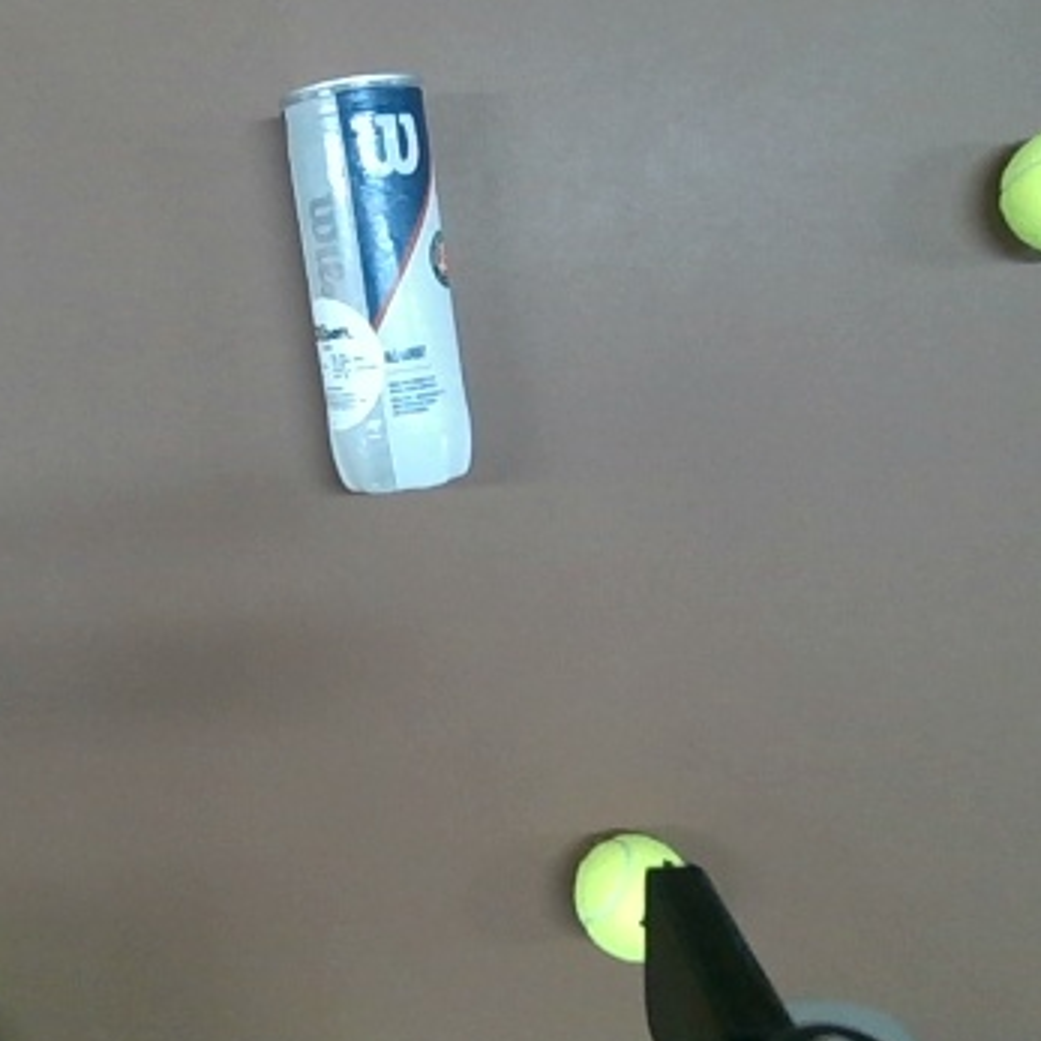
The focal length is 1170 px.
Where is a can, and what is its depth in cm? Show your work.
Location: (358, 130)
Opposite edges: (349, 80), (407, 487)
Size in pixels = sqrt((407 - 349)^2 + (487 - 80)^2) = 411 px
Real size: about 20.4 cm
Depth = focal length * real size / size in pixels = 1170 * 20.4 / 411 = 58.1 cm
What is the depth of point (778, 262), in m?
0.65
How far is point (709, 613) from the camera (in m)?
0.68
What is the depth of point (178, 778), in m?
0.70
